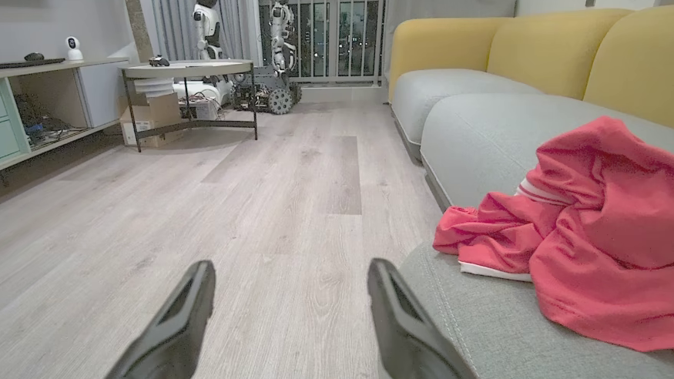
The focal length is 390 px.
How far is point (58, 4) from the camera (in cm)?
237.6
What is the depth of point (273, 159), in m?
2.087
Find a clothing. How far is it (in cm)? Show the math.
Position in the image: (605, 224)
Opposite edges: (555, 322), (662, 150)
Span in the image = √((662 − 555)² + (322 − 150)²) = 203 px
Actual span ≈ 16.4 cm
Distance = focal length × actual span ÷ span in the image = 390 × 16.4 ÷ 203 = 31.5 cm
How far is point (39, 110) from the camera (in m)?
2.174
